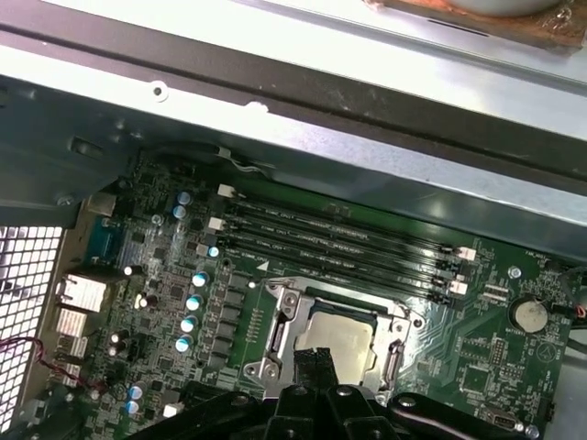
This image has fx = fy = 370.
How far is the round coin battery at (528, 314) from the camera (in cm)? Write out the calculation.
Real size ≈ 2.3 cm
Opposite edges: (514, 300), (542, 328)
Size in pixels = sqrt((542 - 514)^2 + (328 - 300)^2) = 40 px
Distance from the camera = focal length * real size / size in pixels = 370 * 2.3 / 40 = 21.3 cm
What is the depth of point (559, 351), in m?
0.228
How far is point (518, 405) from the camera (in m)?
0.228
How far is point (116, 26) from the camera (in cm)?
8.1
